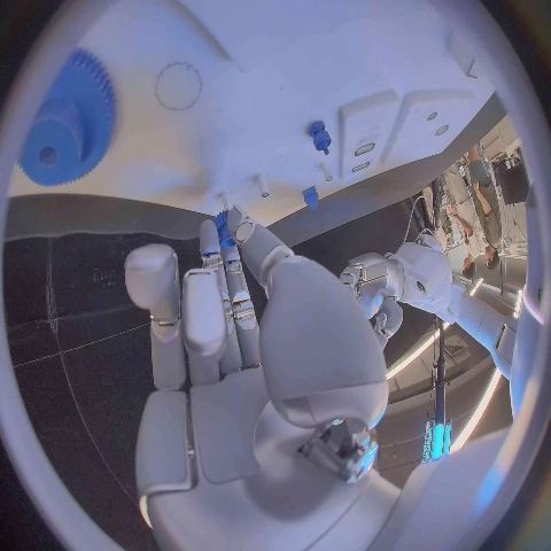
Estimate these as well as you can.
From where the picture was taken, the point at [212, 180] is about 0.13 m away.
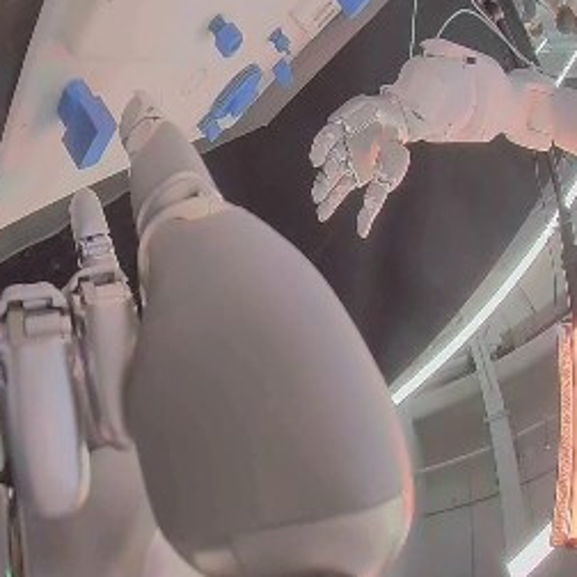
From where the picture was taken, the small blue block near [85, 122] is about 0.10 m away.
